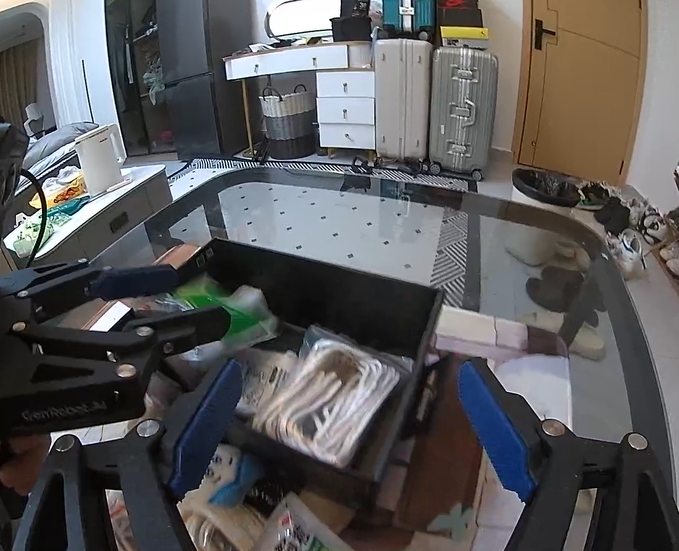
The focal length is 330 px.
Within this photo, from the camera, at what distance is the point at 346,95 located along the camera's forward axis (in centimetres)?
166.1

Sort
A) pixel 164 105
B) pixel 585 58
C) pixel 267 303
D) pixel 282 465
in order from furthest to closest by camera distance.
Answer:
pixel 164 105 > pixel 585 58 > pixel 267 303 > pixel 282 465

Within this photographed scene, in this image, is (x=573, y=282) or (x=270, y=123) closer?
(x=573, y=282)

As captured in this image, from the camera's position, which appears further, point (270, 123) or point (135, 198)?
point (270, 123)

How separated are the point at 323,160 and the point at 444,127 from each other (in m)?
0.777

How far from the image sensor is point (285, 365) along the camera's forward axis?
7.91 inches

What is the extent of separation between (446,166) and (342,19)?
41.06 inches

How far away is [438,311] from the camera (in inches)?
6.76

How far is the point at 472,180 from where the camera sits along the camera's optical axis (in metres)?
1.665

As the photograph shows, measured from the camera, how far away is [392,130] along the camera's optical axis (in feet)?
5.538

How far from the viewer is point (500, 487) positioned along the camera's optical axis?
15.0cm

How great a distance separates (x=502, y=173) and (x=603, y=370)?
189.0 centimetres

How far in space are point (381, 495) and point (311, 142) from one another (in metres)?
2.143

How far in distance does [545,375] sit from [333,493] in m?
0.184

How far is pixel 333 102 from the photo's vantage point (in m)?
1.713

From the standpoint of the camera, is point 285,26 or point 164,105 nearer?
point 285,26

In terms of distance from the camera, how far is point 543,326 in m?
0.254

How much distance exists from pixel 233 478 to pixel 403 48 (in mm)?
1822

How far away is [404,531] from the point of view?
137 mm

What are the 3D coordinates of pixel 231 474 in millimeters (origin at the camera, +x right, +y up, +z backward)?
(-56, -101, -138)

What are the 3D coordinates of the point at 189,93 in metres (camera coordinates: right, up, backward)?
(-1.081, 1.294, -1.890)

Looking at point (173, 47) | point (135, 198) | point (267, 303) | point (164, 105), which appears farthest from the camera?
point (164, 105)

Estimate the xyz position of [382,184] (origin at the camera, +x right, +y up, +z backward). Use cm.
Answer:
(7.1, 15.0, -52.3)
